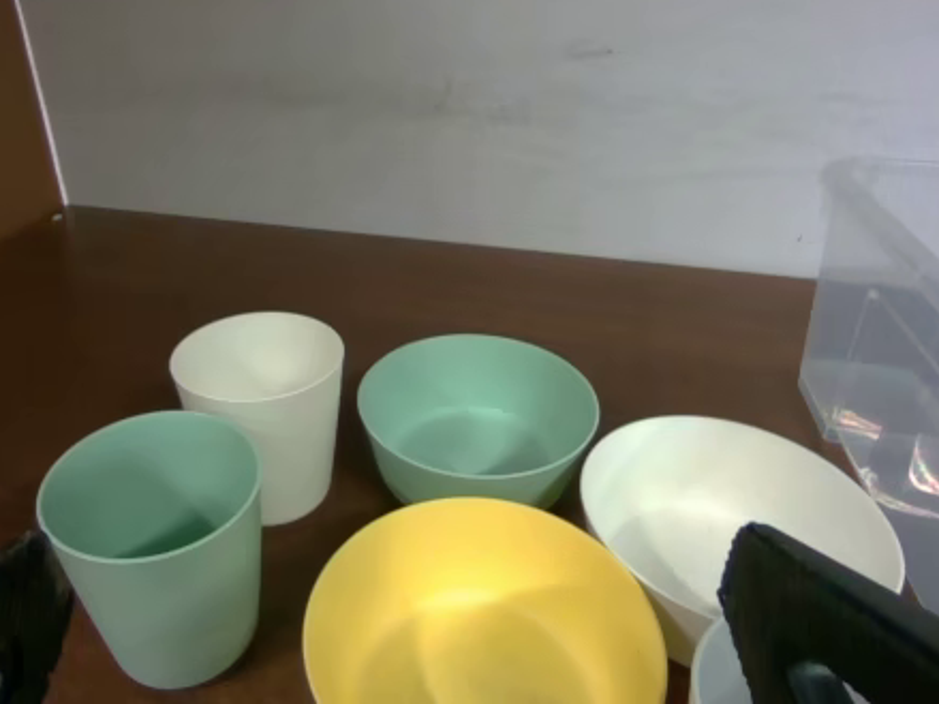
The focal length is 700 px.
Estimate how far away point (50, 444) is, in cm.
39.2
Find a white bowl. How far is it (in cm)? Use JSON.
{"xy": [687, 476], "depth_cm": 34.1}
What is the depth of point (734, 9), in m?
0.50
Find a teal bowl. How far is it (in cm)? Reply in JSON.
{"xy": [478, 405], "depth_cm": 40.9}
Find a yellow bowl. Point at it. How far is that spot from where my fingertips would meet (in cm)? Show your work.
Where the fingertips would meet: at (395, 567), depth: about 9.5 cm
Yellow bowl: at (478, 606), depth: about 28.7 cm
Ahead = object depth - fingertip depth = 28.7 - 9.5 = 19.2 cm
Right of the fingertips: about 3.2 cm
Down from the fingertips: about 8.5 cm
Distance = sqrt(ahead^2 + right^2 + down^2) = sqrt(19.2^2 + 3.2^2 + 8.5^2) = 21.2 cm
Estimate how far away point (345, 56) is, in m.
0.59
